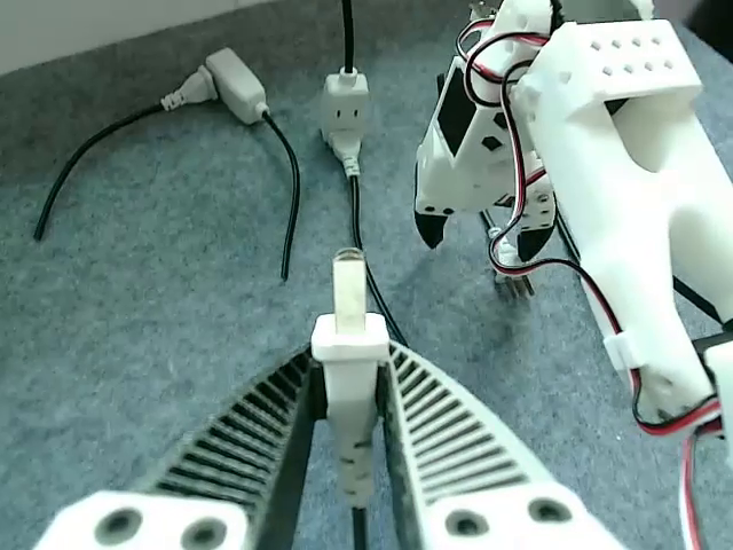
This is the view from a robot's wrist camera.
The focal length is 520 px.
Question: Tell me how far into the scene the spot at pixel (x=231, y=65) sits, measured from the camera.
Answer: roughly 36.7 cm

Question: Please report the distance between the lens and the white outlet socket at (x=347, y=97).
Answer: roughly 34.7 cm

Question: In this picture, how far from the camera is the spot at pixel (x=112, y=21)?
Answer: roughly 38.7 cm

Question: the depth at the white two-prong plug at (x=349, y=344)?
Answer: roughly 11.4 cm

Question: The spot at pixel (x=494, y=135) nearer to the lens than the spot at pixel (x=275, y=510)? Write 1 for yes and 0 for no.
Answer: 0

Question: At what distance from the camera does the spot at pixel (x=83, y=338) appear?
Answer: roughly 28.1 cm

